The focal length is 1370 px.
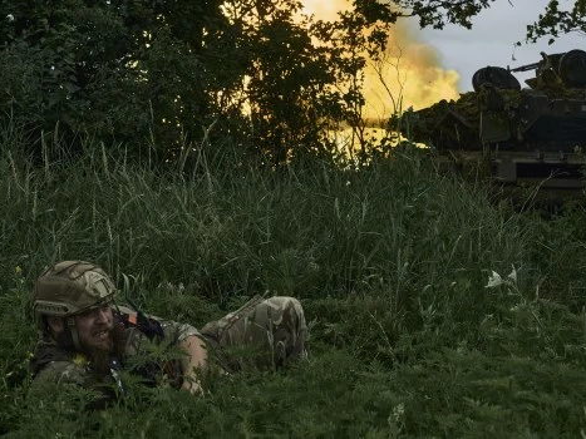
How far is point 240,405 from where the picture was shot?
587 centimetres

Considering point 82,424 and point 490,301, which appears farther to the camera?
point 490,301

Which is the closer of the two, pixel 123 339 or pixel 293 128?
pixel 123 339

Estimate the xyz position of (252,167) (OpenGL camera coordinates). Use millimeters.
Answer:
(-357, 463, -12183)

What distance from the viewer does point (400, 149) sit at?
11095 mm

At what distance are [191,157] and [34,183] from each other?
331 centimetres

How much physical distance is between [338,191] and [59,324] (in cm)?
425

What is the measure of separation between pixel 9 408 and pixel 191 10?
29.9ft

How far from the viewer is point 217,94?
15.5 m

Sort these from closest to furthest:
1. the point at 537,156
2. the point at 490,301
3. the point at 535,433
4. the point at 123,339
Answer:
the point at 535,433 → the point at 123,339 → the point at 490,301 → the point at 537,156

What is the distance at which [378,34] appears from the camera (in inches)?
697

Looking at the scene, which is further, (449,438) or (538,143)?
(538,143)

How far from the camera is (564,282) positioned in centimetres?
1056

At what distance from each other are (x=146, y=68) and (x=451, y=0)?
21.0 ft

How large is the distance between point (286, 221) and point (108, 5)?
479 cm

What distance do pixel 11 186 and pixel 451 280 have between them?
3379 mm

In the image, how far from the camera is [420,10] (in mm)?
18316

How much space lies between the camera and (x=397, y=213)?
9979 millimetres

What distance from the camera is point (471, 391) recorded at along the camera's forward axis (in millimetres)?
5983

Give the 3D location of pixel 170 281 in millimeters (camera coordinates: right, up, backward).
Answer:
(-855, -432, -9546)

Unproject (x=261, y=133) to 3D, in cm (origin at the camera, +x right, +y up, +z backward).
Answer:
(-37, 103, -1636)

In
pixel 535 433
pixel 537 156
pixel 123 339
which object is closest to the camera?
pixel 535 433

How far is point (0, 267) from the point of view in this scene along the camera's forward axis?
29.6 ft
